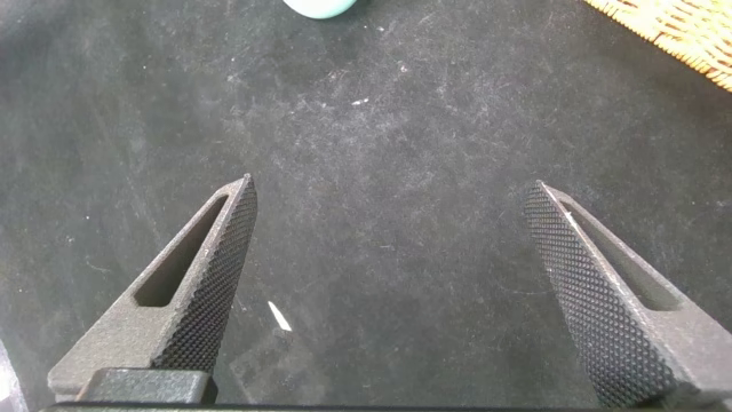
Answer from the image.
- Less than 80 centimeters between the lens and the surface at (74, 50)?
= yes
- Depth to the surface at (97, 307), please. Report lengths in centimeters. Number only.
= 26.3
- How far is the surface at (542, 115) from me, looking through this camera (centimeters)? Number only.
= 21.6
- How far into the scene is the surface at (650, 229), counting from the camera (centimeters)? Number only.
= 19.0
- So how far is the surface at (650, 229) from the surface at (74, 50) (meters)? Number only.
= 0.456
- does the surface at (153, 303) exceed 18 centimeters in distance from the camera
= no
